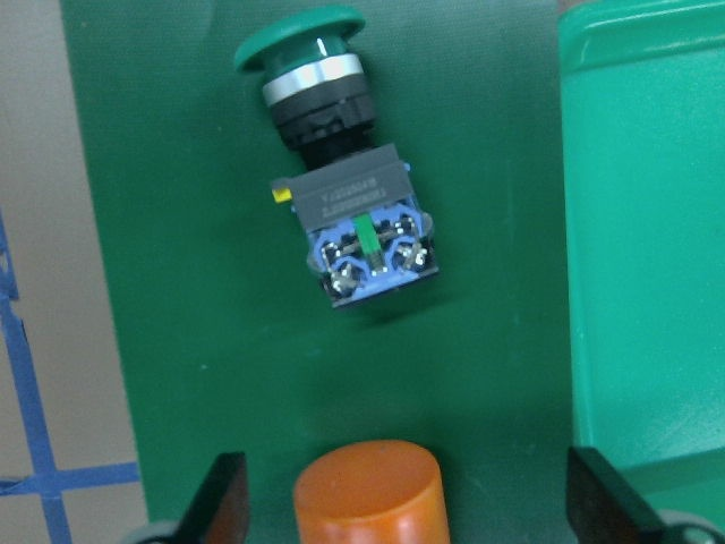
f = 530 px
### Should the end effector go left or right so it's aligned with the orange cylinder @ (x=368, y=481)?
left

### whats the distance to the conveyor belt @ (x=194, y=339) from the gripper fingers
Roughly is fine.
8 cm

